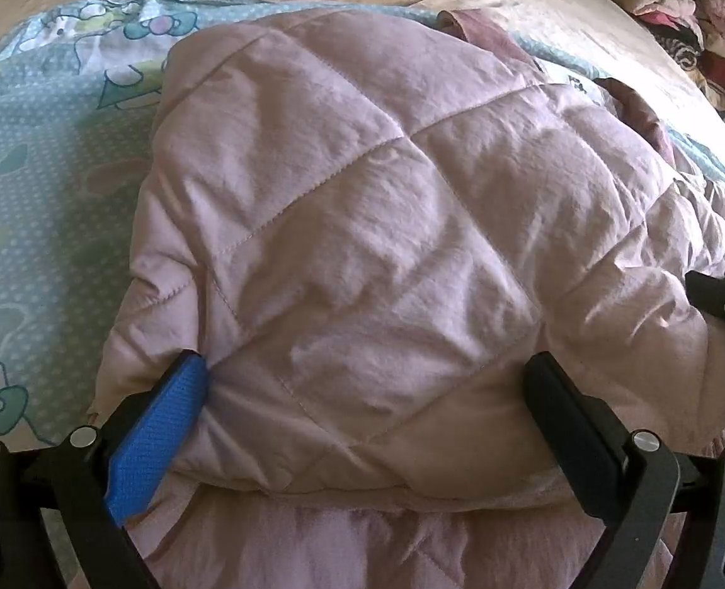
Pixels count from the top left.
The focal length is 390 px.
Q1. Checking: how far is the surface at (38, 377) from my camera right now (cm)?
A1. approx. 10.8 centimeters

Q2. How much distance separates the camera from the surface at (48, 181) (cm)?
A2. approx. 14.4 centimeters

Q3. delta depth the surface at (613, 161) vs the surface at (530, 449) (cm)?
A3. approx. 3.3 centimeters

